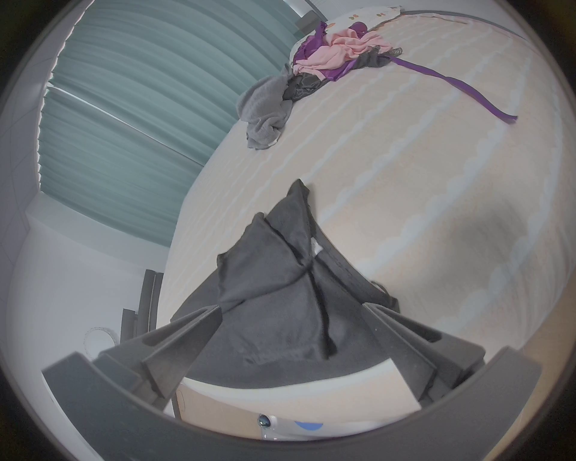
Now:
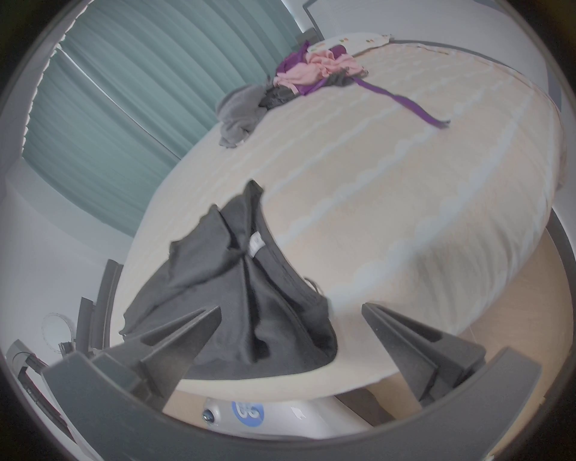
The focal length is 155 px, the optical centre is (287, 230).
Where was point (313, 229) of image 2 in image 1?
[408, 255]
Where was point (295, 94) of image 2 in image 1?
[322, 80]
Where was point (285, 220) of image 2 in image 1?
[368, 242]
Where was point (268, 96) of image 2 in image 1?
[291, 86]
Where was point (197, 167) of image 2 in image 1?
[226, 173]
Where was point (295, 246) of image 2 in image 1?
[388, 276]
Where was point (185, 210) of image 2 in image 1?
[224, 223]
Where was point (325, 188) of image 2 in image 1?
[411, 200]
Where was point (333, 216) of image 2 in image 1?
[429, 239]
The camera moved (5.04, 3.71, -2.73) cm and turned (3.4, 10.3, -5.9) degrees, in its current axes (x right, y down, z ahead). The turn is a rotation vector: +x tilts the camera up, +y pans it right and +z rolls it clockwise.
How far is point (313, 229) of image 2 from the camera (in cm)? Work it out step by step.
In image 1: (408, 255)
Lens distortion: too large to triangulate
Depth by eye ≈ 14.8 cm
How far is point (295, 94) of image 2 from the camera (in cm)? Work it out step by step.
In image 1: (322, 80)
Lens distortion: too large to triangulate
Depth by eye ≈ 37.3 cm
